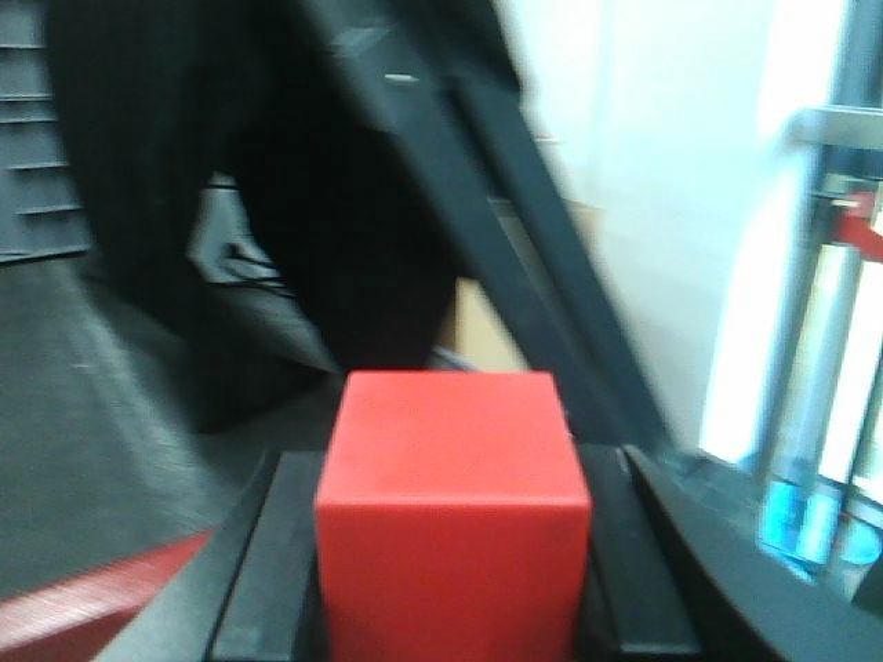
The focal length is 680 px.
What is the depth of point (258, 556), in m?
0.09
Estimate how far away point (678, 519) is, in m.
0.09
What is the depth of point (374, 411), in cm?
9.7
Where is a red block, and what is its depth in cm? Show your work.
Pixel: (455, 502)
Opposite edges: (316, 517), (589, 517)
Span in the image = 589 − 316 = 273 px
Physical span ≈ 3.2 cm
Distance from the camera = focal length × physical span / span in the image = 680 × 3.2 / 273 = 8.0 cm
